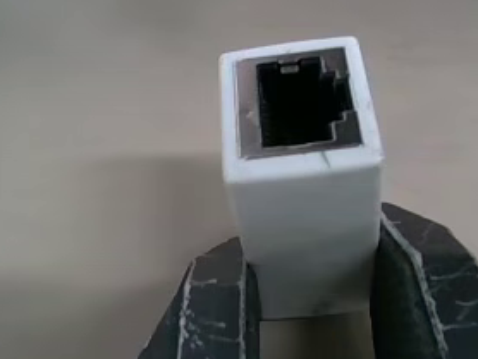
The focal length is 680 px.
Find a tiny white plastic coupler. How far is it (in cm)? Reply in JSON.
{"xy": [300, 162], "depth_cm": 7.7}
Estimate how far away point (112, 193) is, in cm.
10.9
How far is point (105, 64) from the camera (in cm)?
12.3
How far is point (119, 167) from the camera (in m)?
0.11
